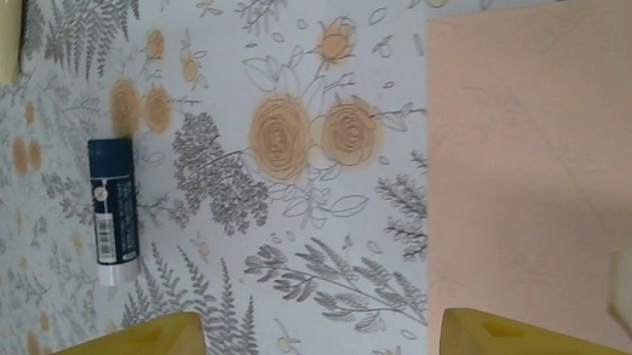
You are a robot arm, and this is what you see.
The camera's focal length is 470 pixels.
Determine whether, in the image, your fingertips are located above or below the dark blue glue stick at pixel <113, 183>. The fingertips appear below the dark blue glue stick at pixel <113, 183> in the image.
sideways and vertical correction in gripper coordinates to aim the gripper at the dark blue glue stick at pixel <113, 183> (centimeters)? Move the gripper 13.1 cm left and 7.4 cm down.
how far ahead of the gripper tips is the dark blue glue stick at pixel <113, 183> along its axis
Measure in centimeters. Approximately 19.9 cm.
